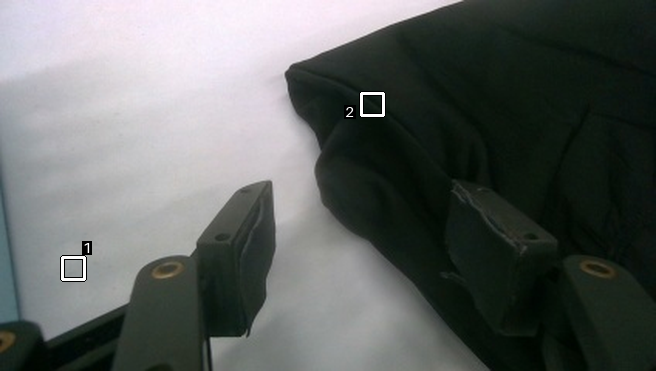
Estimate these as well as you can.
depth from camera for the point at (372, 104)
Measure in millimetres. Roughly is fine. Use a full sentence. Along the camera's viewing axis, the point at (372, 104) is 128 mm out.
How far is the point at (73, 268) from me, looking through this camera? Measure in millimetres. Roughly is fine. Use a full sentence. From where the picture was taken, the point at (73, 268) is about 111 mm away.
